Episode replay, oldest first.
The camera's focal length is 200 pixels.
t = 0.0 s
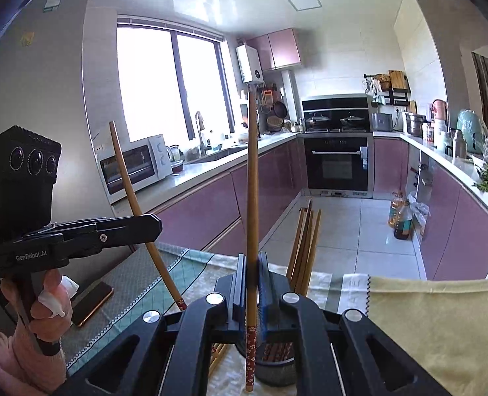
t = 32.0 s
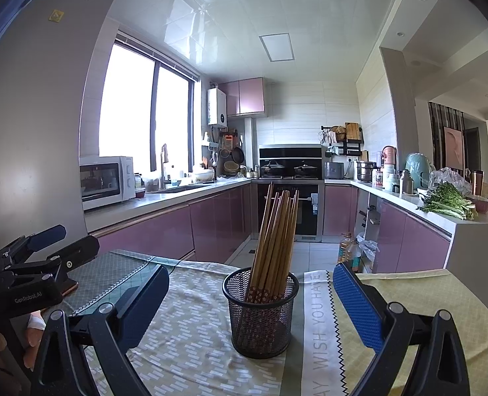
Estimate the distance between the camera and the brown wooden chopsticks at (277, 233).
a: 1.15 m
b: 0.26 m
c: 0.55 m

b

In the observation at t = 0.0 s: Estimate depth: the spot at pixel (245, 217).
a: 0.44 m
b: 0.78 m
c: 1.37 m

c

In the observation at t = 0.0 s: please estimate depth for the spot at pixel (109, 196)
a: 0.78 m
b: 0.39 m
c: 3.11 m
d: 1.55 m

a

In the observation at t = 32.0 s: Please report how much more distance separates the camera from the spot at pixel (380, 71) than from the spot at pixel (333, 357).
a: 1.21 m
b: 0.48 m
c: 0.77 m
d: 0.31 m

a

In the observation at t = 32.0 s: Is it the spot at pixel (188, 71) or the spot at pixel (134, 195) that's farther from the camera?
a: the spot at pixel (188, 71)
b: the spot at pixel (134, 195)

a

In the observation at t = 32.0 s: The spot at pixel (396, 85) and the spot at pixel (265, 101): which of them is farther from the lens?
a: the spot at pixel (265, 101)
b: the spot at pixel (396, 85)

a

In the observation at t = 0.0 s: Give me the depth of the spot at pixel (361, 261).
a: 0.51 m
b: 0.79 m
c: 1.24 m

c

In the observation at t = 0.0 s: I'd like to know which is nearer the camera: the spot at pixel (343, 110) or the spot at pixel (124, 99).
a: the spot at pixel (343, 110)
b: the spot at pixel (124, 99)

b

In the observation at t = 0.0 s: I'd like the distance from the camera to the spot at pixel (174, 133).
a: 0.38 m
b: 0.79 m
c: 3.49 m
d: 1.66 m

d

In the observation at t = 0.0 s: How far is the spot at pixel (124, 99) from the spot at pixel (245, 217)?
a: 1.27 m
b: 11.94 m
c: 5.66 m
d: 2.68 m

a

